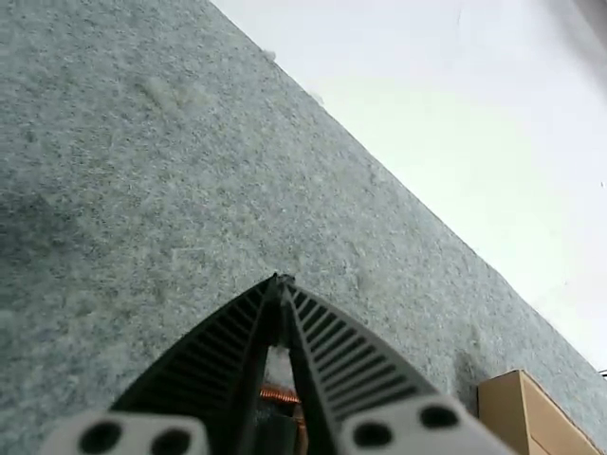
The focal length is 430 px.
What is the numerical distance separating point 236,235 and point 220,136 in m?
0.086

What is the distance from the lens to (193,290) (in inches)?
8.95

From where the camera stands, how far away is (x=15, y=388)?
6.08 inches

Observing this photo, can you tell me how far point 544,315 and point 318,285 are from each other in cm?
46.9

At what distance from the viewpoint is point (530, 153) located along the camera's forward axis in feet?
1.508

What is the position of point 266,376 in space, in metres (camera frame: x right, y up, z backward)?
(-0.019, -0.081, -0.232)

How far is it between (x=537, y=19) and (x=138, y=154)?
35.7 centimetres

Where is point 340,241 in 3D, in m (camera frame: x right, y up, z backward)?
(0.032, -0.011, -0.350)

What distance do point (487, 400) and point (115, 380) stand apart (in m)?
0.310

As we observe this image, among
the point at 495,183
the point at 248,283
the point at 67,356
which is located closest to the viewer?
the point at 67,356

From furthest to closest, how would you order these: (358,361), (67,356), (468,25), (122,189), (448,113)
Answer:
(448,113)
(468,25)
(122,189)
(67,356)
(358,361)

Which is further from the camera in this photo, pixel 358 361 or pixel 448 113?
pixel 448 113

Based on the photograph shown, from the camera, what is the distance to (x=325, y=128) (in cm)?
43.9

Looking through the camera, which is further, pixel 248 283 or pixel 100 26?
pixel 100 26

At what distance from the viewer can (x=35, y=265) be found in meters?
0.181

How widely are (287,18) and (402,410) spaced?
41.0 cm

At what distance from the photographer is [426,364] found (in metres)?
0.345

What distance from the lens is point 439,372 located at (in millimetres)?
353

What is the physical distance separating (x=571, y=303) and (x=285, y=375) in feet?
1.717

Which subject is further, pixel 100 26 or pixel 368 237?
pixel 368 237

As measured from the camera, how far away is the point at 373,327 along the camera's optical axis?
1.052 feet

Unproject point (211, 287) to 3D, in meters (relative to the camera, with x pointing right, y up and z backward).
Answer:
(-0.051, -0.033, -0.236)

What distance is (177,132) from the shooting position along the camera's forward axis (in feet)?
0.930
